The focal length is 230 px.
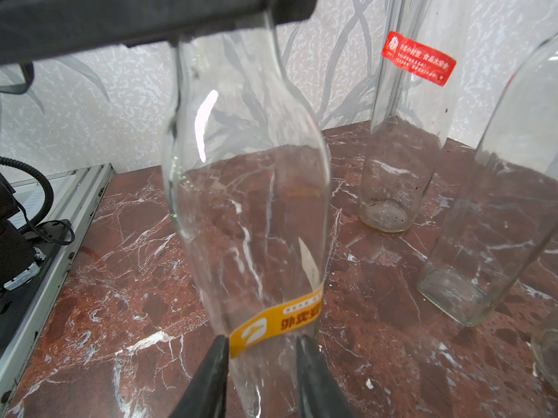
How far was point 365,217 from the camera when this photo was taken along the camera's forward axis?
0.327 metres

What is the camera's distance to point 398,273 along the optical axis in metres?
0.269

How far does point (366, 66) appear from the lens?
0.633 meters

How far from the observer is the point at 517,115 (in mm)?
150

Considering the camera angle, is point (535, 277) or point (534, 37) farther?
point (534, 37)

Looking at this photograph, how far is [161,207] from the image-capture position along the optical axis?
1.266 feet

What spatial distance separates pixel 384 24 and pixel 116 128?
67.3 cm

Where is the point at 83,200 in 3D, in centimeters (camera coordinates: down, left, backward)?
(-1.4, 36.9, -41.6)

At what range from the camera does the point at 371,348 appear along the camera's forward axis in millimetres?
210

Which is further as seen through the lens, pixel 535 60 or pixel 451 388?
pixel 451 388

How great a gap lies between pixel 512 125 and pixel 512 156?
17 millimetres

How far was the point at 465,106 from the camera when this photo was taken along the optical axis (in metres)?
0.509

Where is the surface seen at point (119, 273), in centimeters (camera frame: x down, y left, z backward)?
(7.6, 20.2, -28.1)

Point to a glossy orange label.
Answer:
(274, 322)

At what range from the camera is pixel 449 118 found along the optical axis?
24.1 cm

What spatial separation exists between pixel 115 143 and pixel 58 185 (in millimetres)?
140

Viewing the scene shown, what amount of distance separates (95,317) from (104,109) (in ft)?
1.419

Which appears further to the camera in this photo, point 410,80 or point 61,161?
point 61,161
